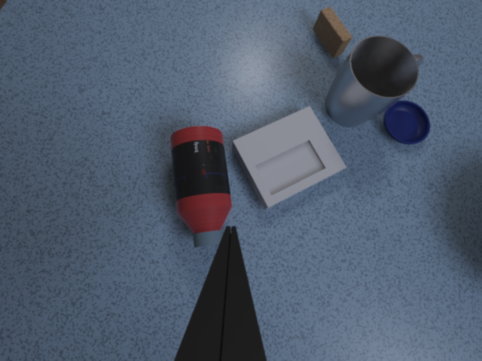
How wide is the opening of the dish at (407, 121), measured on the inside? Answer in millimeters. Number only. 54
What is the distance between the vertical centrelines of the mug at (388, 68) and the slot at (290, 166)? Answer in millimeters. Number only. 122
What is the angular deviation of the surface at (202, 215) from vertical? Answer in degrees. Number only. 56
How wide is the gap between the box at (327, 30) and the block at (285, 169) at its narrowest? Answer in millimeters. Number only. 93
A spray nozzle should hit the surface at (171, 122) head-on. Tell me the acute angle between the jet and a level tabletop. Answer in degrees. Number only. 90
